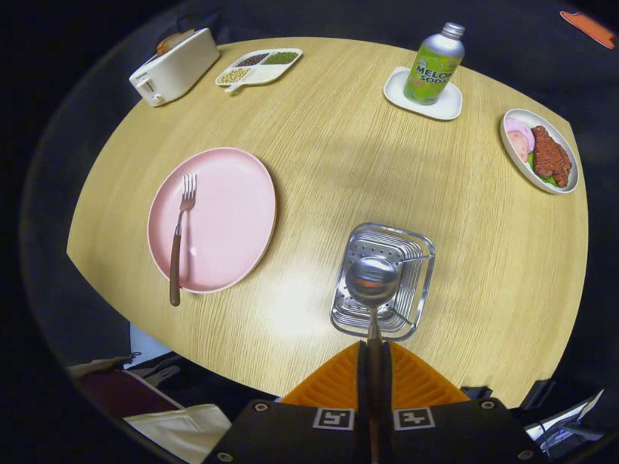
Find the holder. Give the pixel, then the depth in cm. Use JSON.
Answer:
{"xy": [413, 280], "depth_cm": 25.6}

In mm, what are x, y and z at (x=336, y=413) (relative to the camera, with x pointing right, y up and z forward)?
(3, -71, 61)

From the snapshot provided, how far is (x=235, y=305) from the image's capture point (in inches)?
11.23

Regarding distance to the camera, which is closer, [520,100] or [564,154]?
[564,154]

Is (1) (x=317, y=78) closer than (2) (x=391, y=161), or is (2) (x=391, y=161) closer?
(2) (x=391, y=161)

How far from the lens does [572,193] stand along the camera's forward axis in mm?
241

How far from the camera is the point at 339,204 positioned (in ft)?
0.966

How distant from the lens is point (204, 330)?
285 mm

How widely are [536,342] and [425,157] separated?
0.377m

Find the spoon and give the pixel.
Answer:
(372, 284)

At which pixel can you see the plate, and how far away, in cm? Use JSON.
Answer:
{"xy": [228, 221], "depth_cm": 30.4}

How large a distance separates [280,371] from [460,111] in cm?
52.8

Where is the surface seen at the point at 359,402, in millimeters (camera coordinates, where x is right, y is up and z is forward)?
(14, -76, 71)

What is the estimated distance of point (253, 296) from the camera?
28.5 cm

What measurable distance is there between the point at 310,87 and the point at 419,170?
24.6 centimetres

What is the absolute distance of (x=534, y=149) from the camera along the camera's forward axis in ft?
0.836

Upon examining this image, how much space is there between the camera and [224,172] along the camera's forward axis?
31.8 centimetres

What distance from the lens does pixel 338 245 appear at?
11.20 inches

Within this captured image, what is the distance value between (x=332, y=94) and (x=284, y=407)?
425 millimetres

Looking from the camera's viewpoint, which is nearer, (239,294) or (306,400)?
(306,400)
